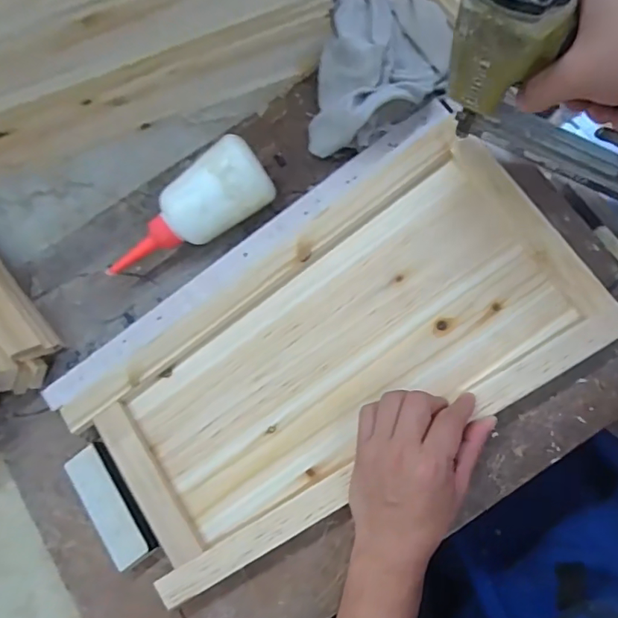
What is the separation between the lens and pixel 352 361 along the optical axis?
0.434m

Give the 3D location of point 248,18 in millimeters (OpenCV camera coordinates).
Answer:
(-45, -247, 510)

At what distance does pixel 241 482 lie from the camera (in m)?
0.419

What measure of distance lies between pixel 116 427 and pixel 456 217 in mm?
358

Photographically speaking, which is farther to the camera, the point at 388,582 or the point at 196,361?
the point at 196,361

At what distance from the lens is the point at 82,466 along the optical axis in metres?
0.450

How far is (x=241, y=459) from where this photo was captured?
424 millimetres

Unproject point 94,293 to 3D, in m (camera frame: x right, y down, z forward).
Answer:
(-0.203, -0.006, 0.531)

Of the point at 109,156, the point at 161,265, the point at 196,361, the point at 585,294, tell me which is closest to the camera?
the point at 585,294

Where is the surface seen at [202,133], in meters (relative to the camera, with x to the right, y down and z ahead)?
(-0.101, -0.170, 0.577)

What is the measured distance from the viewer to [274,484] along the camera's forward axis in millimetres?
410

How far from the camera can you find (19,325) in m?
0.500

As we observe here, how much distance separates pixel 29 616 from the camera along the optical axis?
1.452 ft

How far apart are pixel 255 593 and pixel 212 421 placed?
15.3cm

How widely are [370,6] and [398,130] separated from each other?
0.113 m

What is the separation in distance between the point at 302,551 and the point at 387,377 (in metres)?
0.167

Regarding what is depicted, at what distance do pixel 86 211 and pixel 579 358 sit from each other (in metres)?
0.507

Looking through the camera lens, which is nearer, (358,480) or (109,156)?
(358,480)

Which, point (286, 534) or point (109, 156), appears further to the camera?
point (109, 156)

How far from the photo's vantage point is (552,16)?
1.004 ft

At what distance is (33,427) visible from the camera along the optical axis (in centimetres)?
49.7

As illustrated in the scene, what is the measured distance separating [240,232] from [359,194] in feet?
0.394

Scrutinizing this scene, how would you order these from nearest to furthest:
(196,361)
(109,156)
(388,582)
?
(388,582)
(196,361)
(109,156)
